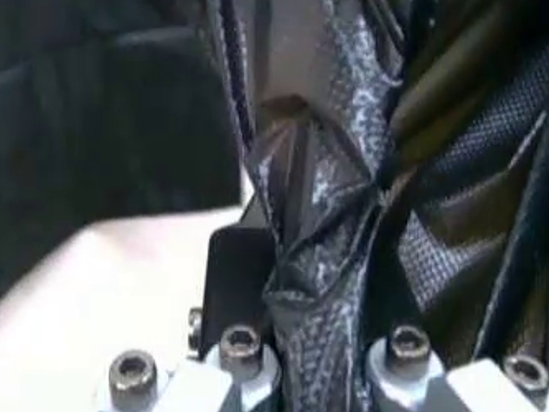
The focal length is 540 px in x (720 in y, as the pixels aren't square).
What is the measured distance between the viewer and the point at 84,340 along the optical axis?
17.76 inches

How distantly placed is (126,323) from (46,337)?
0.242 ft

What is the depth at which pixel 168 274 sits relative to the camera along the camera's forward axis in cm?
49.7

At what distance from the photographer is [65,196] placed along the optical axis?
384 mm

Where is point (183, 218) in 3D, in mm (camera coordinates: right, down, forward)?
(-84, 9, 486)

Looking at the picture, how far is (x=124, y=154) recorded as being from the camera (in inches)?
15.87

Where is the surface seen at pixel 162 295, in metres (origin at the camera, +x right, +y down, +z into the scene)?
(-0.106, 0.064, 0.498)

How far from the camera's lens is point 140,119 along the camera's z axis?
0.399 m

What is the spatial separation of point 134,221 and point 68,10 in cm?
15.1

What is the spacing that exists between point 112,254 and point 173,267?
6.8cm

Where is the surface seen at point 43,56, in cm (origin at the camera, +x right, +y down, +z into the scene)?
(-15.2, -7.4, 34.2)

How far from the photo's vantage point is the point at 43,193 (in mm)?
367

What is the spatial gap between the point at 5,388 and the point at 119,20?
0.768ft

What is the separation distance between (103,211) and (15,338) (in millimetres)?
101

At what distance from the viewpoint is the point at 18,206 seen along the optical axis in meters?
0.352

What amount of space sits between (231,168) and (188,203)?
0.042 m

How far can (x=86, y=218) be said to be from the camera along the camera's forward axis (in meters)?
0.414

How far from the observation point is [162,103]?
1.314 ft
